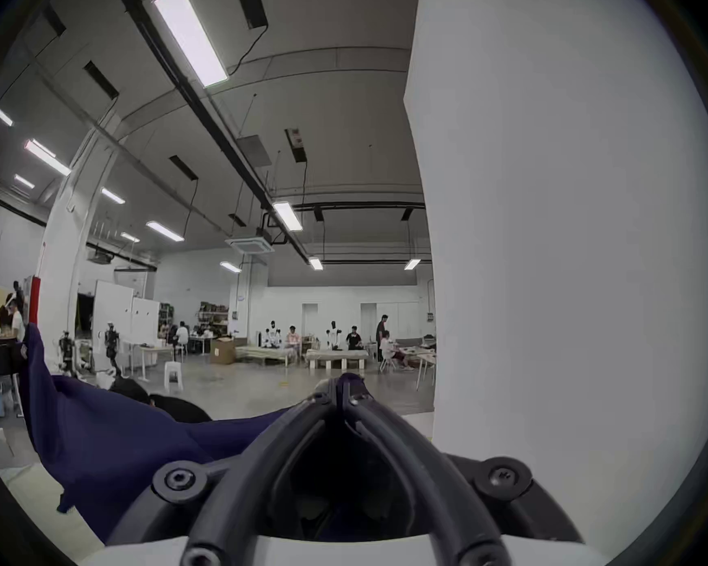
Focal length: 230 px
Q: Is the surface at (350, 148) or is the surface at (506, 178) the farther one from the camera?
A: The surface at (350, 148)
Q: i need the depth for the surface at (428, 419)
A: 2.80 meters
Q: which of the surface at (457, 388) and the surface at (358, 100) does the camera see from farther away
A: The surface at (358, 100)
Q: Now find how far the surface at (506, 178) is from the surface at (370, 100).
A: 4.45 meters
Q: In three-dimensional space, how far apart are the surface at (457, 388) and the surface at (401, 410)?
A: 3.05 meters
